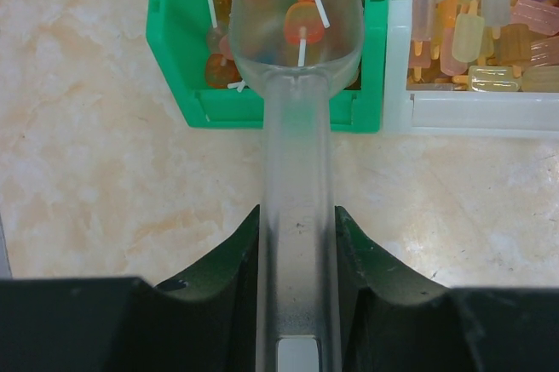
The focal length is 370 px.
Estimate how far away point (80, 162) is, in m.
0.289
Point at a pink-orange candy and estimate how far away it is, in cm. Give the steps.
Position in the image: (303, 22)
Endpoints: (285, 22), (322, 22)
Size in the image = 322 - 285 = 37 px
Actual size ~ 1.5 cm
Distance = focal length * actual size / size in the image = 370 * 1.5 / 37 = 15.0 cm
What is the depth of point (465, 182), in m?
0.226
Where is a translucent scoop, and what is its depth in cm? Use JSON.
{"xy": [298, 317], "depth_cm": 11.0}
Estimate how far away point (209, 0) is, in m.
0.220
